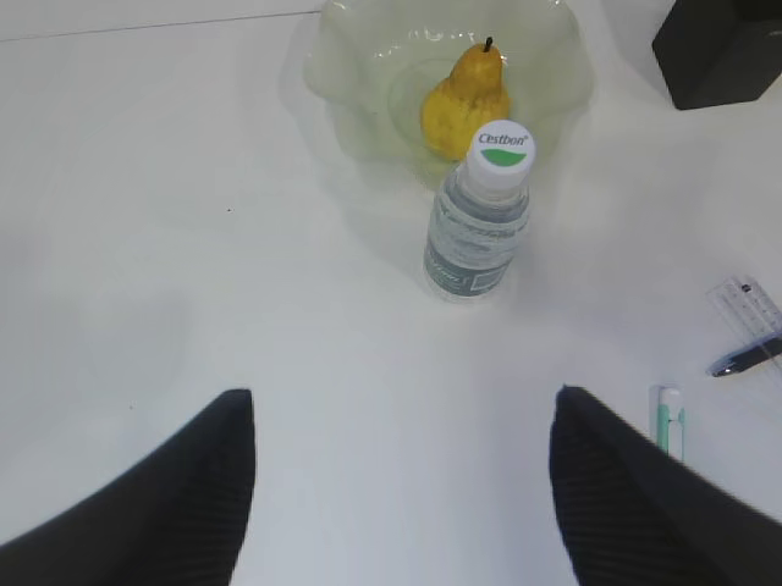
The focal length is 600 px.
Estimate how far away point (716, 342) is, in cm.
43.7
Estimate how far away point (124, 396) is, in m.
0.425
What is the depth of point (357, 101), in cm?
49.2
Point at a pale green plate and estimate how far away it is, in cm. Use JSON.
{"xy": [379, 55], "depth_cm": 51.5}
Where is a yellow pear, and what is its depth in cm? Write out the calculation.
Location: (471, 98)
Edges: (426, 139), (501, 70)
Apparent size = √((501 − 426)² + (139 − 70)²) = 102 px
Physical size ≈ 7.4 cm
Depth = focal length × physical size / apparent size = 600 × 7.4 / 102 = 43.5 cm
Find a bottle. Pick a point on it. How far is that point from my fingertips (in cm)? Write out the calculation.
Where the fingertips would meet: pixel (403, 431), depth ≈ 12.0 cm
Bottle: pixel (482, 200), depth ≈ 31.2 cm
Ahead = object depth − fingertip depth = 31.2 − 12.0 = 19.2 cm
Right of the fingertips ≈ 4.5 cm
Down from the fingertips ≈ -6.9 cm
Distance = √(ahead² + right² + down²) = √(19.2² + 4.5² + (-6.9)²) = 20.9 cm
